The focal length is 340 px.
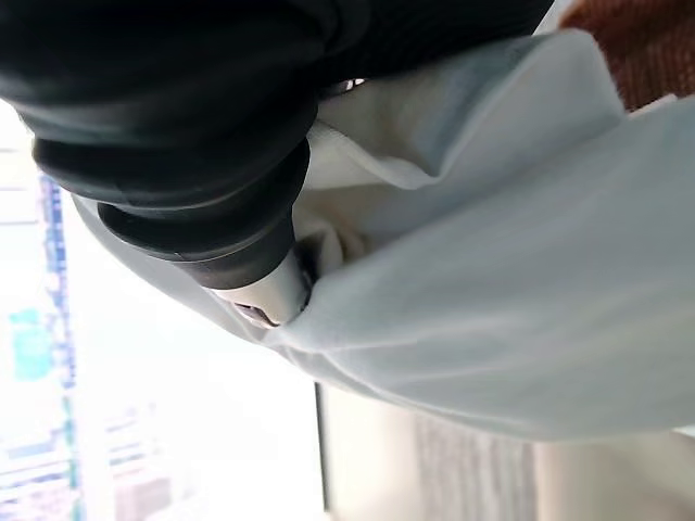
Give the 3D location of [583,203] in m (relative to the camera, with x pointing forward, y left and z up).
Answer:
(0.084, -0.061, 0.018)

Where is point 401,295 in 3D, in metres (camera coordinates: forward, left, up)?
(0.089, -0.017, -0.005)

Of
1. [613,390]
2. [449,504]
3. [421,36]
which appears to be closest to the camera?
[421,36]

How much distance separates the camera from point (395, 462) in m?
1.187

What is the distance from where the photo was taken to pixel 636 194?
0.082 meters

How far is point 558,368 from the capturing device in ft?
0.349

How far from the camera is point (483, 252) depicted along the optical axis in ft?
0.286

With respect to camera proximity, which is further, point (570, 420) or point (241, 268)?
point (570, 420)

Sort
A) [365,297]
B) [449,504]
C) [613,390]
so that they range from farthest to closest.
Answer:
1. [449,504]
2. [613,390]
3. [365,297]

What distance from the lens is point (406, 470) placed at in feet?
3.704

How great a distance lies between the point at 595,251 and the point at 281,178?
8.0 centimetres

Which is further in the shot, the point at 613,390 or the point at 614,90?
the point at 613,390

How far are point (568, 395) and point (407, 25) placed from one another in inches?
4.79

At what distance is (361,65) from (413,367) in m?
0.081

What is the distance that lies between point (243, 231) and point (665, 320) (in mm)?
111

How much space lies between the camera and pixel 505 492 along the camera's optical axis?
784 mm

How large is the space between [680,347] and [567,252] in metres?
0.053

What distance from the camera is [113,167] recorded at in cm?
5.2

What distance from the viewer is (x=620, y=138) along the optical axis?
79mm

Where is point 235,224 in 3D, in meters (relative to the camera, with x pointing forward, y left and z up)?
(0.064, 0.019, 0.010)

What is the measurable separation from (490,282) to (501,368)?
33 millimetres

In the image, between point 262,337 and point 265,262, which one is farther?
point 262,337

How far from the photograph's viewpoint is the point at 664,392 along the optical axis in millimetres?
124
